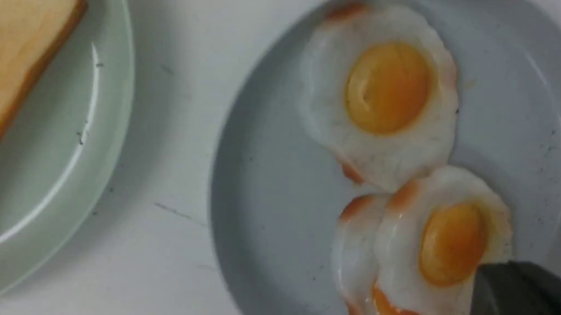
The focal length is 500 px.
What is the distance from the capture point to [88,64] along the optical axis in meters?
0.185

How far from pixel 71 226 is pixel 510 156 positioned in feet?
0.624

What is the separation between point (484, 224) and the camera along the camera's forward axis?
0.223 meters

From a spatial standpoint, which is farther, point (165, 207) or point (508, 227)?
point (508, 227)

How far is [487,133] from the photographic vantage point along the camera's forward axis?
0.742 ft

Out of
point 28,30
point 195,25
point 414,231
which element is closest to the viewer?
point 28,30

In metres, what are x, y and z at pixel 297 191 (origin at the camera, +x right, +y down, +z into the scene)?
(0.007, 0.014, 0.209)

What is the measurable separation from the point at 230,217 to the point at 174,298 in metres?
0.043

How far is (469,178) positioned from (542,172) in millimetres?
43

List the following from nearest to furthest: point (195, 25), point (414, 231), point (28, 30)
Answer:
1. point (28, 30)
2. point (195, 25)
3. point (414, 231)

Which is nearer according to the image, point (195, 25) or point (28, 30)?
point (28, 30)

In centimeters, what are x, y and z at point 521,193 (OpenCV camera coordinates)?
(11.6, 1.7, 23.6)

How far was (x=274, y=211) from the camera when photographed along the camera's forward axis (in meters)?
0.208

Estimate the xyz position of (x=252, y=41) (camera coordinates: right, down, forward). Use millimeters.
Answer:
(-11, -46, 201)

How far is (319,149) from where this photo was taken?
208mm

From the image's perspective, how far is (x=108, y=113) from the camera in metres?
0.186

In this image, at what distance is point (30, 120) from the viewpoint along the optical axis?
18.4 centimetres

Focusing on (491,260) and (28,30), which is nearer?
(28,30)

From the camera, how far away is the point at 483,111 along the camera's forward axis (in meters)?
0.224

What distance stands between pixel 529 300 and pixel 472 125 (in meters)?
0.145

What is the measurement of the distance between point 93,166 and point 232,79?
61 millimetres

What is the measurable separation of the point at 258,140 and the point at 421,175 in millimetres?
74

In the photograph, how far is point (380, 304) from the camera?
22.0 centimetres
